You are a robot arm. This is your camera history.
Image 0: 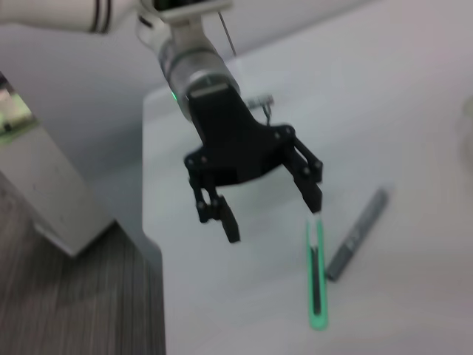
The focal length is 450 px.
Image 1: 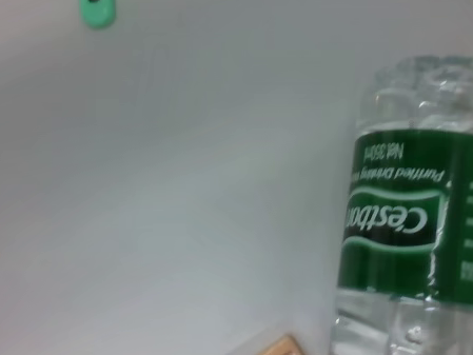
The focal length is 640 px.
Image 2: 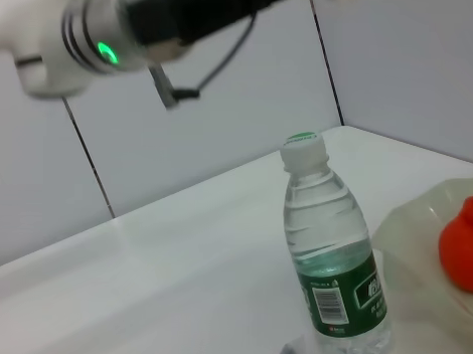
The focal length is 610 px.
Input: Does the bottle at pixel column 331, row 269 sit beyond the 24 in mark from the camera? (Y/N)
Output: N
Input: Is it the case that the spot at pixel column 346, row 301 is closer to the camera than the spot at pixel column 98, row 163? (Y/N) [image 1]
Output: Y
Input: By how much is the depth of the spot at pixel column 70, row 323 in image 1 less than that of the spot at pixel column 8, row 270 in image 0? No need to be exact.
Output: 60 in
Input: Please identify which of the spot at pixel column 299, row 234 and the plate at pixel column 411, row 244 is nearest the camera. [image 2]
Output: the spot at pixel column 299, row 234
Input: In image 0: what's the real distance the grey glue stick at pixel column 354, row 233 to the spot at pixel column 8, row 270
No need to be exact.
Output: 68 in
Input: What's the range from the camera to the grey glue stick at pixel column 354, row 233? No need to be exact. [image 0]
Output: 17 in
